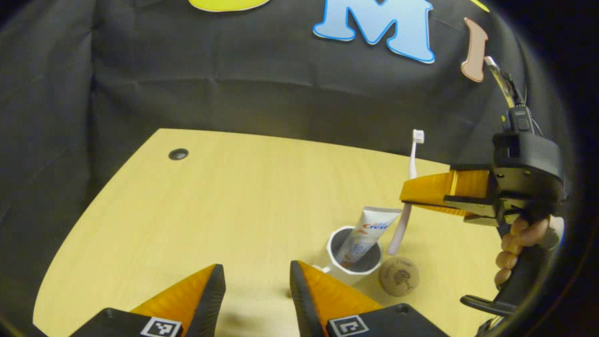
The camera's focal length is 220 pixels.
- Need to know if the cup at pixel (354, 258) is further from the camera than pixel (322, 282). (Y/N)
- Y
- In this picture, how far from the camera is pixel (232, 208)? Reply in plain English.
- The range from the camera to pixel (232, 208) is 42.7 cm.
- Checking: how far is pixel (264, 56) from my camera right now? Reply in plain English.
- Pixel (264, 56) sits 57.3 cm from the camera.
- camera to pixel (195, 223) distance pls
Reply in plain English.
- From the viewpoint of this photo, pixel (195, 223) is 36.8 cm away.
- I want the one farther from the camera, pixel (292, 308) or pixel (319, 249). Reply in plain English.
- Depth comparison of pixel (292, 308) and pixel (319, 249): the farther is pixel (319, 249).
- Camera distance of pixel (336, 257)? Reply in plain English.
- The distance from the camera to pixel (336, 257) is 31.0 cm.
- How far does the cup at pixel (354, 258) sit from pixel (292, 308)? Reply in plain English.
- The 3D distance between pixel (292, 308) and the cup at pixel (354, 258) comes to 13.1 cm.
